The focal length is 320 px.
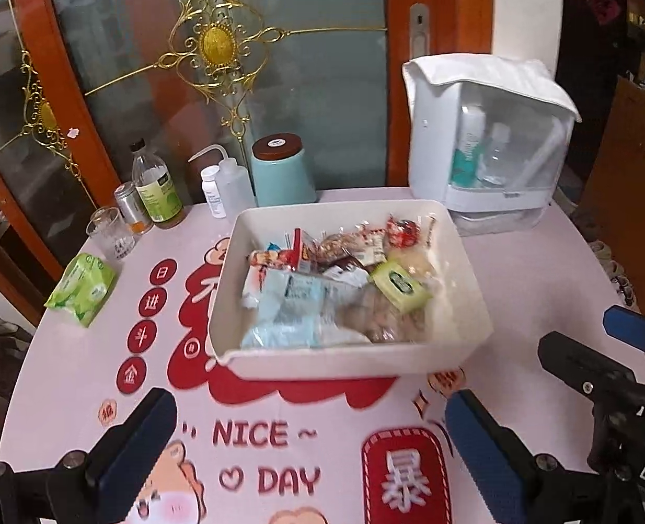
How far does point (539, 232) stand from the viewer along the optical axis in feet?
1.765

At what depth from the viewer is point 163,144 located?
0.589 metres

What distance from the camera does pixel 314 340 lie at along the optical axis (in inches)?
12.15

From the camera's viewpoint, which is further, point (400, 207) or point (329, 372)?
point (400, 207)

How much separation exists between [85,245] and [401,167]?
2.416 ft

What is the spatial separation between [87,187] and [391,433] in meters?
0.822

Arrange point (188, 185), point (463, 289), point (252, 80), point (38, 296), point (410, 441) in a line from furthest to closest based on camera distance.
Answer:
point (38, 296)
point (188, 185)
point (252, 80)
point (463, 289)
point (410, 441)

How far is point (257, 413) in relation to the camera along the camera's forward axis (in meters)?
0.349

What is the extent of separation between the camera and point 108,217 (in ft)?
1.829

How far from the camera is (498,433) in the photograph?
7.5 cm

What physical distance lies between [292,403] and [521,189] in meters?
0.475

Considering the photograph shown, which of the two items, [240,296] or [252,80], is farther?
[252,80]

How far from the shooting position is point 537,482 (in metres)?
0.054

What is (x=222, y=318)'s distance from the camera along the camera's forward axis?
372 mm

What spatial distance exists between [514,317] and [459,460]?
228mm

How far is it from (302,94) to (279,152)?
14.3cm

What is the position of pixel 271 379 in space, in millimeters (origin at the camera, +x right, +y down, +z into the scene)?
(-62, 143, 372)

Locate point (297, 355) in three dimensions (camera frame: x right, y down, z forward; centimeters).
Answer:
(-2.5, 9.4, 31.5)

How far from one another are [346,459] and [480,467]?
0.908ft

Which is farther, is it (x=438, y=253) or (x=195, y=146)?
(x=195, y=146)

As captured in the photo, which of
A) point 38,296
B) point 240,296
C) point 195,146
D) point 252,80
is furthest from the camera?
point 38,296

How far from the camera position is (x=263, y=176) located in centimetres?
53.7

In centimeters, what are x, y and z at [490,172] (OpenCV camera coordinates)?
(26.5, -14.8, 44.9)
